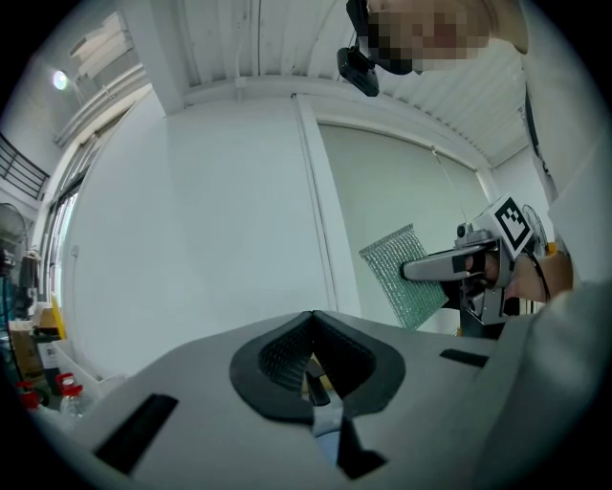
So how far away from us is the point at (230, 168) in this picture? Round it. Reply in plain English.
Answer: Approximately 64 cm.
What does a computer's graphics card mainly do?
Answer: It processes and produces the images that are shown on the screen.
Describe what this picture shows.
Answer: A fisheye view from a gripper shows its black jaws in front, a person with a blurred face at the right using another gripper to hold a silvery-green textured sheet or pouch, and a white-walled room behind.
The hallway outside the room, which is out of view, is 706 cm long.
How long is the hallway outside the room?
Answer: The hallway is 706 cm long.
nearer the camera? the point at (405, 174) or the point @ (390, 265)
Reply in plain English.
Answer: The point @ (390, 265) is nearer the lens.
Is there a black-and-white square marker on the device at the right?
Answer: Yes, there is.
